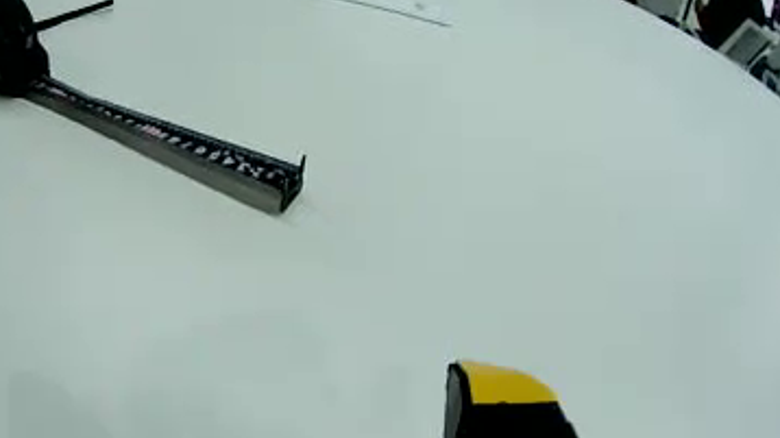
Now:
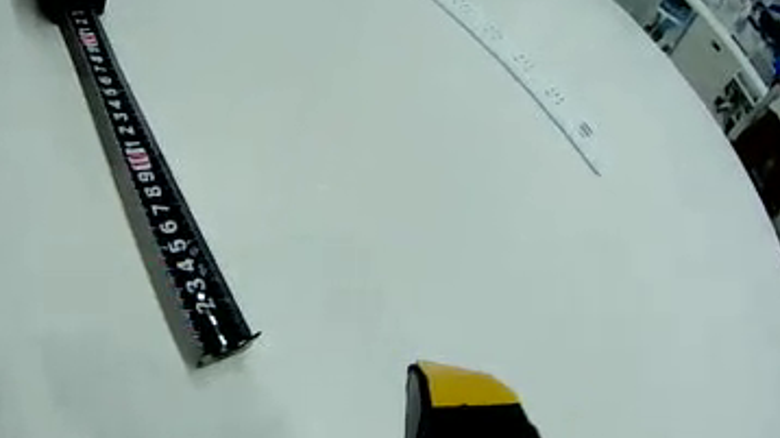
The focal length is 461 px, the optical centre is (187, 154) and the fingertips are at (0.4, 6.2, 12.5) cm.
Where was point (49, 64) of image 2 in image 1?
[33, 123]
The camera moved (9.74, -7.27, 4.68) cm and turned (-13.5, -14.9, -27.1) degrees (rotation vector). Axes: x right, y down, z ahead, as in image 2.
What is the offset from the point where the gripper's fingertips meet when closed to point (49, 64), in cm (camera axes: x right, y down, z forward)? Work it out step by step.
Same point in image 1: (33, 123)
Lens distortion: small
Without the rotation = (33, 123) rotated by (13.5, 14.9, 27.1) degrees = (206, -24)
Parallax in x = 206 - 49 = 157 px
Pixels from centre = 206 - 187 = 19 px
Depth = (focal length × move right - pixels from centre × move ahead) / parallax = (461 × 9.74 - 19 × 4.68) / 157 = (4490.14 - 88.92) / 157 = 4401.22 / 157 = 28.0 cm
Right of the camera ≈ -8.8 cm
Down from the camera ≈ -5.8 cm
From the fingertips = (right, down, depth) - fingertips = (-8.8, -5.8, 28.0) - (0.4, 6.2, 12.5) = (-9.2, -12.0, 15.5) cm
Between the fingers? no
